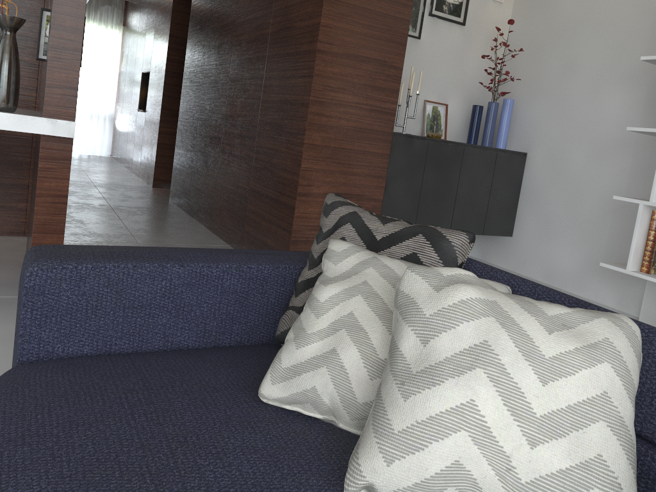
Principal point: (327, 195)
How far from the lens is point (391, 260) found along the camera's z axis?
1.20 m

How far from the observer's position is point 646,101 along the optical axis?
315cm

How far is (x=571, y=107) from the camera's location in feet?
11.7

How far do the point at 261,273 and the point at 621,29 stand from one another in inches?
115

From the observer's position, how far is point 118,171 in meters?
7.30

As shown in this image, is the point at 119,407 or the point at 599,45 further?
the point at 599,45

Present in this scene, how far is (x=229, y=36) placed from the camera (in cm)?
425

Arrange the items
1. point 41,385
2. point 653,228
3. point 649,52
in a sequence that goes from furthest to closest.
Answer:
point 649,52
point 653,228
point 41,385

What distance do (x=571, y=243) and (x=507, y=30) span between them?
1.62 meters

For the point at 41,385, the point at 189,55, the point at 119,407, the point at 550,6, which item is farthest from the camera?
the point at 189,55

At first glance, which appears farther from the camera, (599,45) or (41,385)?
(599,45)

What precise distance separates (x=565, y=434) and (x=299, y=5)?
2.80 meters

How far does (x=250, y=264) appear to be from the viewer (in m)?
1.40

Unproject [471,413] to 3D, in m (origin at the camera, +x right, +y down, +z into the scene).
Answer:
(0.20, 0.31, 0.80)

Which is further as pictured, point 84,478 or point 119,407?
point 119,407

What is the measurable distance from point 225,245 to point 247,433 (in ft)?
9.80

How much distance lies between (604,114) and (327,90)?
1691mm

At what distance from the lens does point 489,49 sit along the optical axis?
13.2 ft

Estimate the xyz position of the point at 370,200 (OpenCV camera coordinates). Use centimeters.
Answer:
(24, 3, 325)

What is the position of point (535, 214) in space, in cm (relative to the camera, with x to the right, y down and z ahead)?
(138, 13, 376)

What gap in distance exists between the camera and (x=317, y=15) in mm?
2965

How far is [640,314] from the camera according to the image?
10.0ft

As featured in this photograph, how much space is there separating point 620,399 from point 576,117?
304 centimetres
